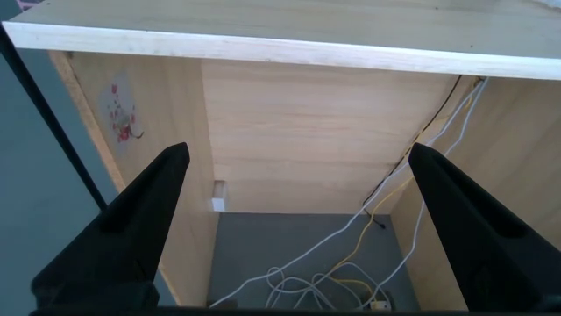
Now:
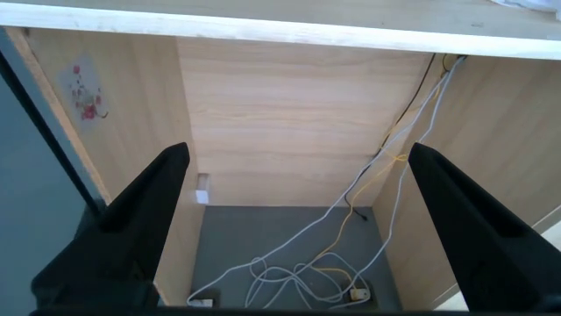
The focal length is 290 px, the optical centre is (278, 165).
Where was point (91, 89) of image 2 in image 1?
[127, 108]
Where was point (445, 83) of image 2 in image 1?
[478, 93]
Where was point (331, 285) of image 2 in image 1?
[351, 298]
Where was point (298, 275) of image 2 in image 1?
[316, 285]
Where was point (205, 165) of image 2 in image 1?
[222, 172]
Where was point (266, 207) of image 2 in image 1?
[283, 215]
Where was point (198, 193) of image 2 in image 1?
[214, 201]
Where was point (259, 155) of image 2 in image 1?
[279, 164]
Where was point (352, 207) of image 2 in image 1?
[372, 216]
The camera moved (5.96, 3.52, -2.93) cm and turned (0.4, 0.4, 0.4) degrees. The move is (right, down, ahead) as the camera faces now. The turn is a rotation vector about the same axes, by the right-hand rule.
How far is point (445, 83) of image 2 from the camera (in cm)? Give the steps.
Match in image 1: (478, 93)
Lens distortion: small
With the camera's turn undone = (478, 93) rotated by (-0.4, -0.4, -0.4) degrees = (474, 94)
Disparity in x = 474 - 445 = 29 px
Pixels from centre = 474 - 278 = 196 px
Depth = (focal length * move right - pixels from centre * move ahead) / disparity = (290 * 5.96 - 196 * (-2.93)) / 29 = (1728.4 - (-574.28)) / 29 = 2302.68 / 29 = 79.4 cm
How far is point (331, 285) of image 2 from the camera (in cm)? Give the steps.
Match in image 1: (351, 298)
Lens distortion: small
With the camera's turn undone = (351, 298) rotated by (-0.4, -0.4, -0.4) degrees = (350, 300)
Disparity in x = 350 - 331 = 19 px
Pixels from centre = 350 - 278 = 72 px
Depth = (focal length * move right - pixels from centre * move ahead) / disparity = (290 * 5.96 - 72 * (-2.93)) / 19 = (1728.4 - (-210.96)) / 19 = 1939.36 / 19 = 102.1 cm
